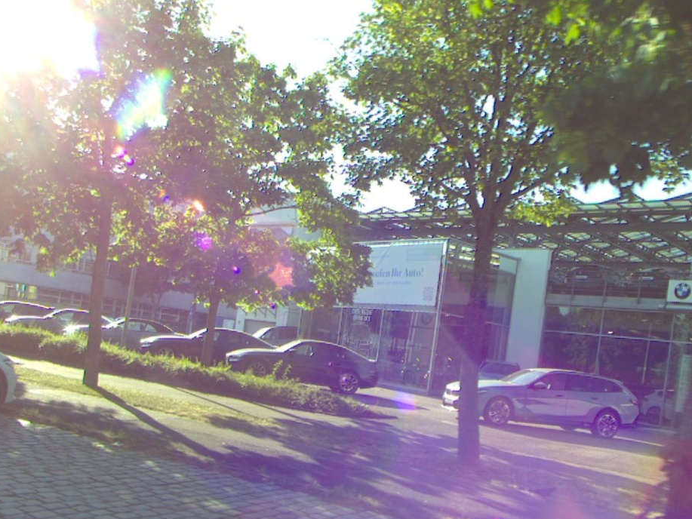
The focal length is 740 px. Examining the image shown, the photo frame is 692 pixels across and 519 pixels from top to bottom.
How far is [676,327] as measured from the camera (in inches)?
1081

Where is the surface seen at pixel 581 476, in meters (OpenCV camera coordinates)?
(3.56, 3.16, 11.16)

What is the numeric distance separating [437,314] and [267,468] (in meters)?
21.2

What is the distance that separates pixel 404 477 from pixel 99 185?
8825 mm

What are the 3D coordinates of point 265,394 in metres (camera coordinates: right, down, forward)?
(-1.79, 2.87, 16.19)

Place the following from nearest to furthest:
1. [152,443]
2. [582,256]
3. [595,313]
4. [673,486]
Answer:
[673,486], [152,443], [595,313], [582,256]

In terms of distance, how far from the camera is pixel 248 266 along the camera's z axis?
54.1 feet

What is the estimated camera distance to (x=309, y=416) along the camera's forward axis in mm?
14319

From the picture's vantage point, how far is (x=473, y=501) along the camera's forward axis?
7950 millimetres

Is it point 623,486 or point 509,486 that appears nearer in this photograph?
point 509,486

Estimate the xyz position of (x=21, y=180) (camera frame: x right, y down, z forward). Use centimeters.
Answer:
(-596, -138, 1364)

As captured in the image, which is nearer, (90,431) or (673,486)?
(673,486)

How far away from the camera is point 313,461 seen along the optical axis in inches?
359

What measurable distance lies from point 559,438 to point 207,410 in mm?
8484

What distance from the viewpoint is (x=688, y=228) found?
29.2 meters

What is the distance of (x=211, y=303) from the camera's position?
58.7 ft

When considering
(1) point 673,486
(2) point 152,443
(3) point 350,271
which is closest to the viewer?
(1) point 673,486

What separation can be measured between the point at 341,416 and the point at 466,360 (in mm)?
5313

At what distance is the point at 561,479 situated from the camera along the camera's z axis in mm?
10377

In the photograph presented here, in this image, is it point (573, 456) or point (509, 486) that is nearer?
point (509, 486)

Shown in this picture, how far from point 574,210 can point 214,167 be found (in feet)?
20.3

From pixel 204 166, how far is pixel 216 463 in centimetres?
677

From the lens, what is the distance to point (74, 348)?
1942 cm
